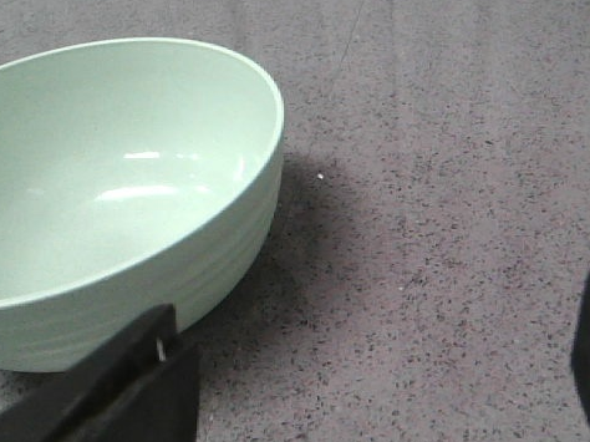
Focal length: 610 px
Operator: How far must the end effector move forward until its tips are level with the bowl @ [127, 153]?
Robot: 26 cm
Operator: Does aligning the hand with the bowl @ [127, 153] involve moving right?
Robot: no
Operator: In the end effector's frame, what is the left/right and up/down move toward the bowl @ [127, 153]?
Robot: left: 15 cm, down: 5 cm
